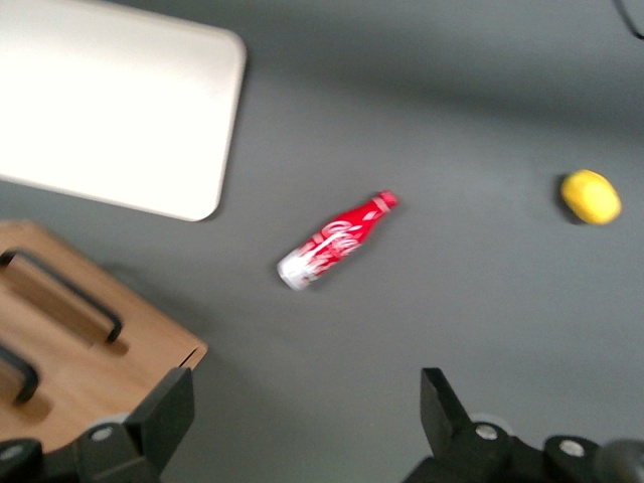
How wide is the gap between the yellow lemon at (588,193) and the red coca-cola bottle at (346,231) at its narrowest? 220 mm
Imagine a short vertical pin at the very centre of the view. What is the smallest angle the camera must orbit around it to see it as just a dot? 10 degrees
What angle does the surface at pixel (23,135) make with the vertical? 90 degrees
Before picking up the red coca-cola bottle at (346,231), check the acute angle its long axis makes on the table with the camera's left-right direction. 38 degrees
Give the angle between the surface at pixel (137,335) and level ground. 87 degrees
